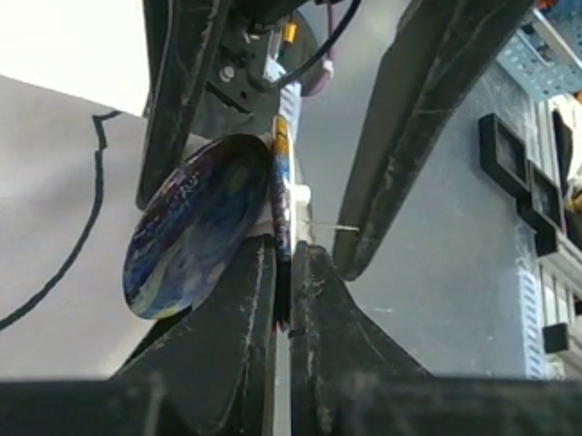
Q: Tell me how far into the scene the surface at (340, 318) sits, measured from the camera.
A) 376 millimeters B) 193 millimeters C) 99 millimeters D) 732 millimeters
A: C) 99 millimeters
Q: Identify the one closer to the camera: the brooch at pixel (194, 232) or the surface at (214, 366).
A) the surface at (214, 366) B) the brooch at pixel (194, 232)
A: A) the surface at (214, 366)
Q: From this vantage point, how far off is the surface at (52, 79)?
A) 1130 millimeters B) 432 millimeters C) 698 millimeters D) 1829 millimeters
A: B) 432 millimeters
